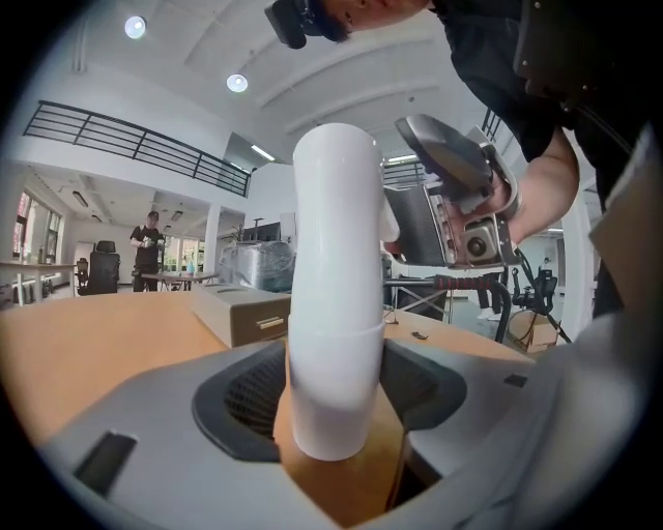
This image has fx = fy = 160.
the point at column 267, row 200 depth (from camera): 13.9 ft
estimated depth of the point at column 279, row 192: 13.2 ft
the point at column 401, row 141 range from camera: 19.4 ft
range the point at column 204, row 156 to the point at column 266, row 139: 9.2 ft
